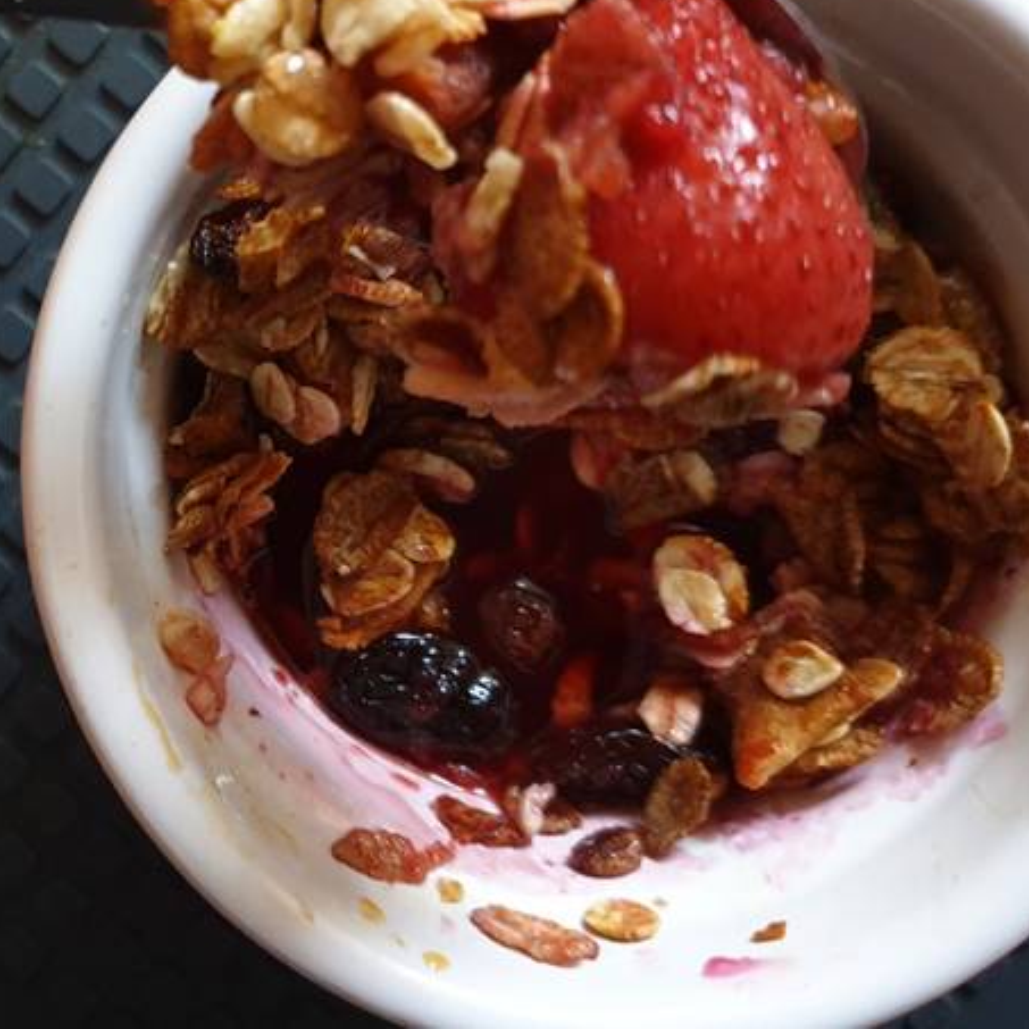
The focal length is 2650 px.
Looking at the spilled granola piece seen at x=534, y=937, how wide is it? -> 0.3 centimetres
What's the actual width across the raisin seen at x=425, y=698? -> 1.0 centimetres
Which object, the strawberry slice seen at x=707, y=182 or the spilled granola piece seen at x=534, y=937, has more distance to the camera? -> the spilled granola piece
